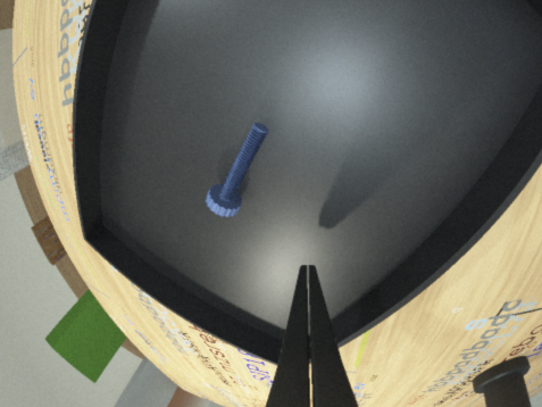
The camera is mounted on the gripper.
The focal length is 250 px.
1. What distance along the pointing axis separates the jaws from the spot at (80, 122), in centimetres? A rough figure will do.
3 cm
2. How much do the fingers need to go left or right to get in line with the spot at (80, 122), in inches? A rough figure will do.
left 6 in
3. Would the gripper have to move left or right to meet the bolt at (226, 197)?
left
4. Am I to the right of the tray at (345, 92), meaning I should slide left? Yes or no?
no
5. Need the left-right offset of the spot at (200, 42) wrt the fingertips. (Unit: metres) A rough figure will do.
left 0.05 m
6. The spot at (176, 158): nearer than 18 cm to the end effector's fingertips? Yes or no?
yes
